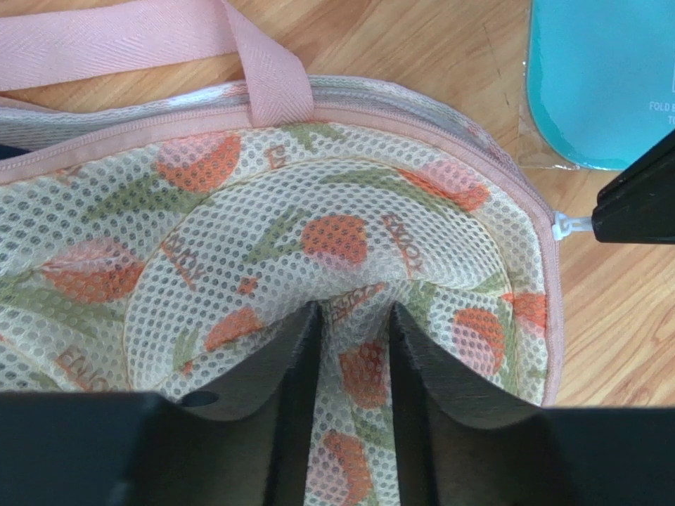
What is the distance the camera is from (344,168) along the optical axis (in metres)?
0.144

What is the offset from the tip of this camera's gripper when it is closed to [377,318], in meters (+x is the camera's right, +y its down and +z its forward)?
(0.007, 0.000, -0.008)

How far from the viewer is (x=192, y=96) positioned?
157mm

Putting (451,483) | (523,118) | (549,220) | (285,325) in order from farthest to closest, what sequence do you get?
(523,118) → (549,220) → (285,325) → (451,483)

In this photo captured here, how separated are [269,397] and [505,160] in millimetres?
128

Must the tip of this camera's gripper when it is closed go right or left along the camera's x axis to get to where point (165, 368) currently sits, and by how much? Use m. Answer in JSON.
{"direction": "left", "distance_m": 0.058}

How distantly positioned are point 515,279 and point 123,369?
0.132 meters

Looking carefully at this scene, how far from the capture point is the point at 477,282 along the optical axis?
5.95 inches

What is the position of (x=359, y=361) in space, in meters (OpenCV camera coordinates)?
(0.007, 0.034, 0.140)

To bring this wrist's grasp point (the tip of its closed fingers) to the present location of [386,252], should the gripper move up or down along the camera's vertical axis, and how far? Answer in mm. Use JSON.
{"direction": "up", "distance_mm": 21}

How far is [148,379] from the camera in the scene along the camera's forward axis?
0.465ft

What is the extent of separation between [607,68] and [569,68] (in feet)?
0.057

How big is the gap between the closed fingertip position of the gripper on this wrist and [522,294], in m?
0.060

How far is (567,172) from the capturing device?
184mm

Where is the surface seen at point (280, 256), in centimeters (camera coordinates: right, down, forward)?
(-1.7, 0.1, 14.0)

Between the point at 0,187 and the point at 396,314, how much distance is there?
115 mm

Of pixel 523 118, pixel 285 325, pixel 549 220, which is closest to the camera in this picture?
pixel 285 325

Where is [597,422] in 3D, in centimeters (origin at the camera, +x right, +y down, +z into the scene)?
(1.9, 1.2, 3.1)

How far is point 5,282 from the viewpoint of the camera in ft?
0.430

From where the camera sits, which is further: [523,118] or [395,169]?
[523,118]

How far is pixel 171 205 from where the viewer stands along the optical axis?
5.64 inches

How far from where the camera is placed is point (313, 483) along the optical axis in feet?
0.435

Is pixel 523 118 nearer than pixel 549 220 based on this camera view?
No

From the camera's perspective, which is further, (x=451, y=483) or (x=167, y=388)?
(x=167, y=388)

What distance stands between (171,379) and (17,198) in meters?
0.067

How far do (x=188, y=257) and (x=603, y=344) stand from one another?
0.577 feet

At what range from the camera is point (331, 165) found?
0.472 feet
